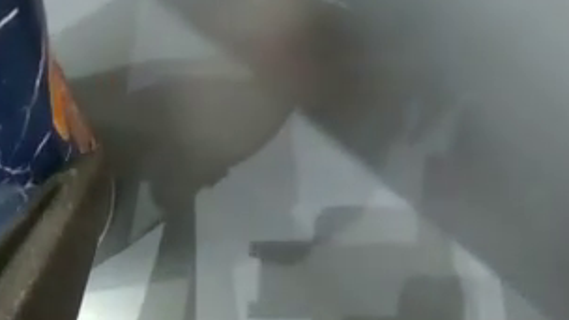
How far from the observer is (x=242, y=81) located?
22.9cm

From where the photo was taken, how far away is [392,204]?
8.43 inches

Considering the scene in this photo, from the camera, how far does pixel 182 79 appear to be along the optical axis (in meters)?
0.226

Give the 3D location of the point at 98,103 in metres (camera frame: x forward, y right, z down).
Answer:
(0.219, -0.066, -0.020)

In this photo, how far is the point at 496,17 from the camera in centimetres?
26.0

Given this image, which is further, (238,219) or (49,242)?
(238,219)

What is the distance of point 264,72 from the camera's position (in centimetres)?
23.1

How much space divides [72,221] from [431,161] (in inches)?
6.01

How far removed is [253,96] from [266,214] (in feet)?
0.151

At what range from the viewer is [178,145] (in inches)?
8.50

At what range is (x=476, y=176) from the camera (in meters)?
0.224

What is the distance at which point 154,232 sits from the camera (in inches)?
8.07

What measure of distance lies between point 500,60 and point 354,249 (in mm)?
107

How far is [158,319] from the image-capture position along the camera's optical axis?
0.634ft

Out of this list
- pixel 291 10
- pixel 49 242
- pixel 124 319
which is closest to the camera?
pixel 49 242

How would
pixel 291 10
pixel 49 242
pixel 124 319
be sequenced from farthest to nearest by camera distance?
pixel 291 10 > pixel 124 319 > pixel 49 242

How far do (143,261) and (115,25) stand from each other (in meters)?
0.091

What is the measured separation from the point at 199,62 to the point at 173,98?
0.71 inches

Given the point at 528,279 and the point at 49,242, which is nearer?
the point at 49,242

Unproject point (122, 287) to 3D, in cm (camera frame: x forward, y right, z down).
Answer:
(19.8, -5.2, 4.2)

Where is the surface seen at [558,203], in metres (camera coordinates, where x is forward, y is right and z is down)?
(0.225, 0.104, 0.016)

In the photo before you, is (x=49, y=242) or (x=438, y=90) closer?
(x=49, y=242)

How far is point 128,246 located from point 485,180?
0.131 m
